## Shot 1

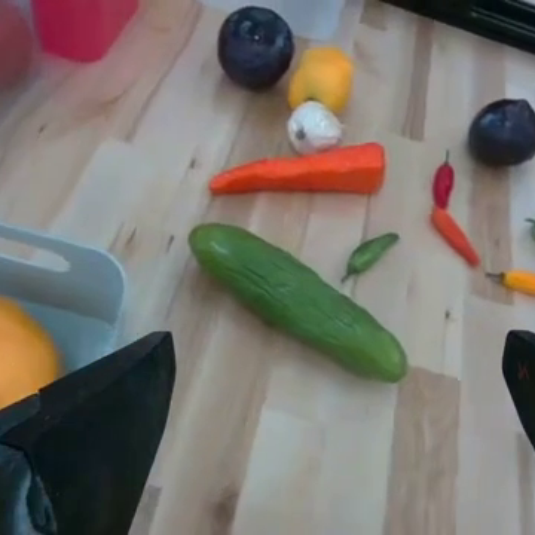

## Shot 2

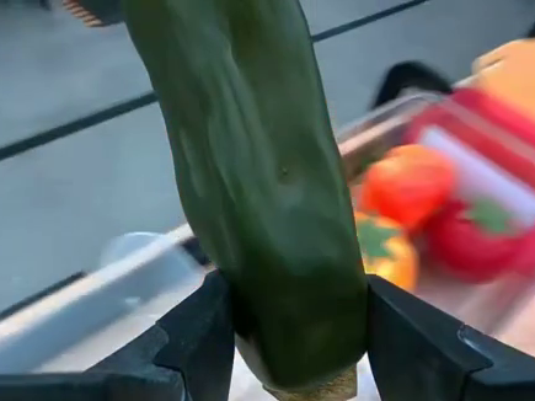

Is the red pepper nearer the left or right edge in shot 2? Right
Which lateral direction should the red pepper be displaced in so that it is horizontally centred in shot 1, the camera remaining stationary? Left
